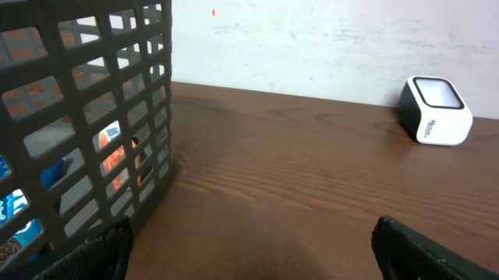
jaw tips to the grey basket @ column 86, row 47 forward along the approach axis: 0.08m
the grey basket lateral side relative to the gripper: left
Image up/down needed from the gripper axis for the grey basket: up
